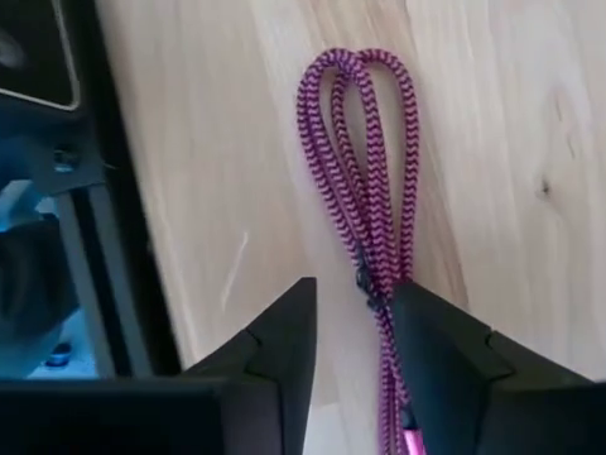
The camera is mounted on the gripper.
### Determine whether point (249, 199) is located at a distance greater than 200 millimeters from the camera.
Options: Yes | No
No

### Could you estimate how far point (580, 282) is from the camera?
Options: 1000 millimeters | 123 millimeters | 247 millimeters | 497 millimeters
123 millimeters

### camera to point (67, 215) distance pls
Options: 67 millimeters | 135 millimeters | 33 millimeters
135 millimeters

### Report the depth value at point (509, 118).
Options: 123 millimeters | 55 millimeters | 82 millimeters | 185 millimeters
123 millimeters

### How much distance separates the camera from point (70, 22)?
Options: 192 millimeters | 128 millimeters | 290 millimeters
128 millimeters

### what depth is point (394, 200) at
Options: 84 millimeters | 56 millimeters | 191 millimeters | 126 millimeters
126 millimeters

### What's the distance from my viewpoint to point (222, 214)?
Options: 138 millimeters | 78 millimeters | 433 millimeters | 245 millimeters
138 millimeters

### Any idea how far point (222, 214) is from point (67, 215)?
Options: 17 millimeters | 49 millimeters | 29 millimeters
49 millimeters

